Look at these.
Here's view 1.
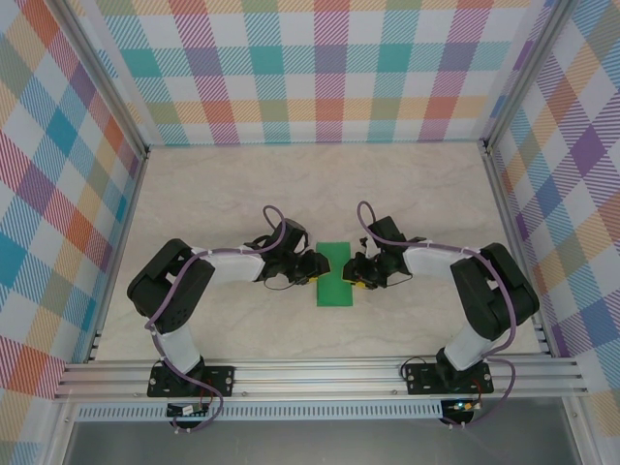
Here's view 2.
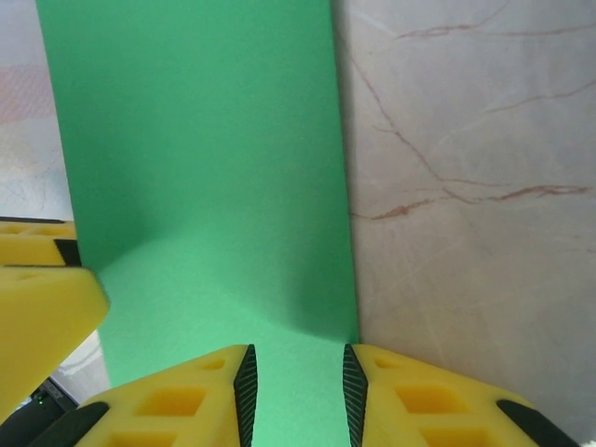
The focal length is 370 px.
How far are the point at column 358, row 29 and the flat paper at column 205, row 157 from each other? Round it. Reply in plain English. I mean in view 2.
The Euclidean distance from the point at column 358, row 29 to the flat paper at column 205, row 157 measures 5 centimeters.
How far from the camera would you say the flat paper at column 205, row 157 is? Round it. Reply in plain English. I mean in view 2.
The depth of the flat paper at column 205, row 157 is 9 centimeters.
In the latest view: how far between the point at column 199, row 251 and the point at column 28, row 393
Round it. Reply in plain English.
Measured point to point, the point at column 199, row 251 and the point at column 28, row 393 are 5 centimeters apart.
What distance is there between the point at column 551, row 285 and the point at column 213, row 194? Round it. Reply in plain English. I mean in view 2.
The point at column 213, row 194 lies at a distance from the point at column 551, row 285 of about 8 centimeters.
